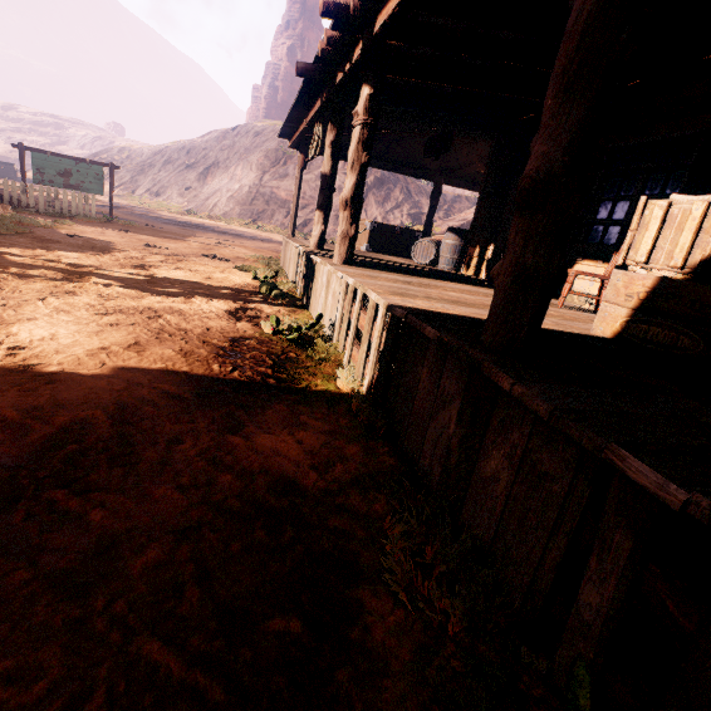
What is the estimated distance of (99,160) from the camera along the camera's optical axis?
59.8m

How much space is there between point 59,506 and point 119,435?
67 centimetres

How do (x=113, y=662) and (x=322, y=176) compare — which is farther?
(x=322, y=176)

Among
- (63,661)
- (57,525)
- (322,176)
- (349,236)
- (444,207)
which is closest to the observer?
(63,661)

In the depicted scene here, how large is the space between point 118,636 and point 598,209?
7.49 meters

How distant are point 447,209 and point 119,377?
164 feet

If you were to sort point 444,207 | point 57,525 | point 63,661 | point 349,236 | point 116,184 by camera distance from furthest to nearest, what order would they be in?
1. point 116,184
2. point 444,207
3. point 349,236
4. point 57,525
5. point 63,661

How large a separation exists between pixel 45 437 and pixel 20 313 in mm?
2782

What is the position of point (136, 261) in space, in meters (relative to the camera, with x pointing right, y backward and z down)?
(-4.83, -8.71, -2.06)

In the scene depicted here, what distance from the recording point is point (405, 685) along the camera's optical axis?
1.41m

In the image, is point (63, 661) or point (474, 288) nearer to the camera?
point (63, 661)

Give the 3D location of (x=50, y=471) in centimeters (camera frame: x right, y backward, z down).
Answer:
(-161, -208, 61)

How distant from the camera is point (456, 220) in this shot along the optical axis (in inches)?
1127

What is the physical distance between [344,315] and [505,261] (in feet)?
8.92

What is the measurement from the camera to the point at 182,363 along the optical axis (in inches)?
149

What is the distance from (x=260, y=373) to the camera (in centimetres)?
392

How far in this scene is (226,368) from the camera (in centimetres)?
383

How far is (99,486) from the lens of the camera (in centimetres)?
205

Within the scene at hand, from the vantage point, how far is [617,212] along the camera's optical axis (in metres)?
10.3

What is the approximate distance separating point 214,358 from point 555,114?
3409mm

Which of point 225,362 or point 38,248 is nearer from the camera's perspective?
point 225,362

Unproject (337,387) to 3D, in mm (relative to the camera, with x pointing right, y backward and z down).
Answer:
(-182, -3914, 312)

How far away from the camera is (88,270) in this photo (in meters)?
6.96
